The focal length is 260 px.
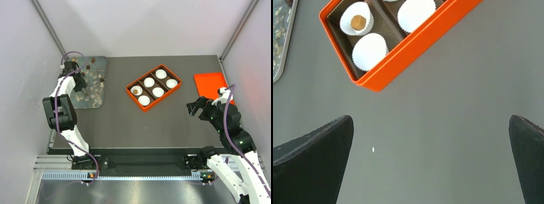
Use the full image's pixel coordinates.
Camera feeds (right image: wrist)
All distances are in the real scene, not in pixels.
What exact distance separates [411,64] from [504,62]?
0.537 feet

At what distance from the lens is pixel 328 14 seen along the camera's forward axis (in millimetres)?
536

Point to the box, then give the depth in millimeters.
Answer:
[437,32], 432 millimeters

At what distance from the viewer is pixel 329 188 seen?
0.404ft

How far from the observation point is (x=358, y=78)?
0.46m

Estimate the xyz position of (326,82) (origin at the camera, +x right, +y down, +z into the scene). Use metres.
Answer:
(-0.170, -0.042, 0.565)

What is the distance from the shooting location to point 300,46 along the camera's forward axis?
2.080 ft

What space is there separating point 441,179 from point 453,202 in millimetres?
37

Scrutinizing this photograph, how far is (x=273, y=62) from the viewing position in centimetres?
66.5

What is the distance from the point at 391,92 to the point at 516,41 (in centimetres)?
23.0

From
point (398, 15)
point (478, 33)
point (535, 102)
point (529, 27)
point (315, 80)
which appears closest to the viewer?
point (535, 102)

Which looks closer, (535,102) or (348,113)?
(535,102)

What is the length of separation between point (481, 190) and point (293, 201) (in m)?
0.32

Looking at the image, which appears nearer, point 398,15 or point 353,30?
point 398,15

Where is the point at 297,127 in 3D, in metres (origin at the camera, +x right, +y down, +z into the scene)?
(-0.231, 0.053, 0.580)

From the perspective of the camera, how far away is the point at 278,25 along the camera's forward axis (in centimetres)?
68.8

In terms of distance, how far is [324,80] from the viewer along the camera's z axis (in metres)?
0.57

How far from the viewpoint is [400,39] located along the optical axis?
43.2 cm
